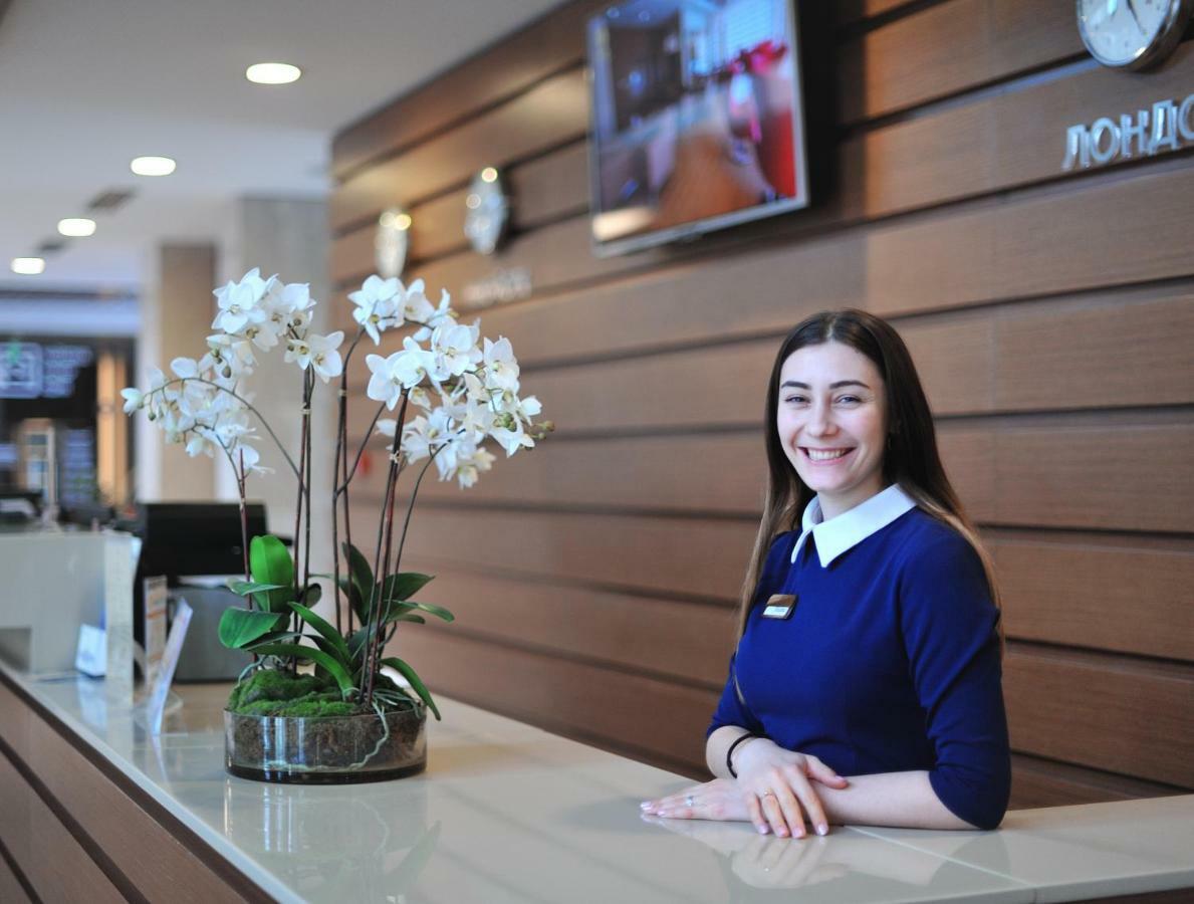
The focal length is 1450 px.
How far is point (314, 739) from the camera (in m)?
1.896
